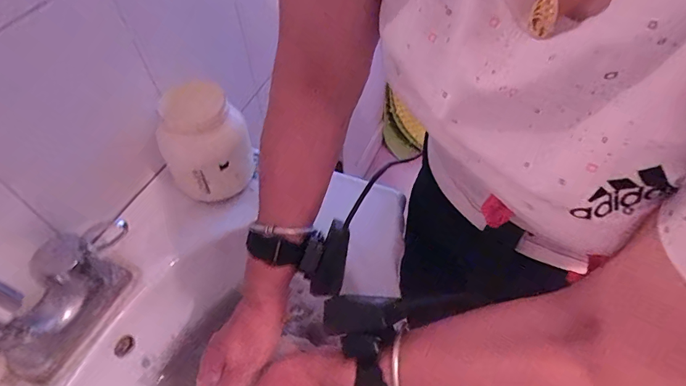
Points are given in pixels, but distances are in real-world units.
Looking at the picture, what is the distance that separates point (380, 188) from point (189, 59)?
33.1 centimetres

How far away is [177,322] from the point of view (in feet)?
1.651

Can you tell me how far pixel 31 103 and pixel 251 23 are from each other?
343 mm

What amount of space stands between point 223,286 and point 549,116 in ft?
1.531

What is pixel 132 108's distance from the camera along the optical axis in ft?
1.765

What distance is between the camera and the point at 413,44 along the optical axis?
222 millimetres

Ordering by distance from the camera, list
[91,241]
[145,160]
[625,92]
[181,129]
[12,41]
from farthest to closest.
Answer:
[145,160] > [181,129] > [91,241] > [12,41] > [625,92]

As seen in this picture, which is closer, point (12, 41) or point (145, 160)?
point (12, 41)

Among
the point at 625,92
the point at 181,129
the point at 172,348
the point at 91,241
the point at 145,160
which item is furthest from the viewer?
the point at 145,160

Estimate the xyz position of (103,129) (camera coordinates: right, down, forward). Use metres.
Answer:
(-0.304, -0.080, 0.514)

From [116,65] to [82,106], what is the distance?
0.205 ft

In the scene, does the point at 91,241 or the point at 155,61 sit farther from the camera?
the point at 155,61

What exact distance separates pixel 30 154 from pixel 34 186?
4.3cm

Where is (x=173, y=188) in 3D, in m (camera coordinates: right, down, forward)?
(-0.229, -0.005, 0.546)

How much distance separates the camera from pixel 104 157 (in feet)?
1.748

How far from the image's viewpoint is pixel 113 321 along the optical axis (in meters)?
0.445

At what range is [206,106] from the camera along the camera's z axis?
45.8 centimetres

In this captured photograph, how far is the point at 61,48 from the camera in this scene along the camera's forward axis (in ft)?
1.320

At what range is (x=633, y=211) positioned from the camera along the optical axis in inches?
7.42

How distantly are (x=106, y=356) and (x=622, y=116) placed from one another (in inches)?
19.92

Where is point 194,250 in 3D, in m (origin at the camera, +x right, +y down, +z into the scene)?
(-0.186, 0.072, 0.505)

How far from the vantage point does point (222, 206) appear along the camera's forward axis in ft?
1.785

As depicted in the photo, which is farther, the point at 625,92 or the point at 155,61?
the point at 155,61
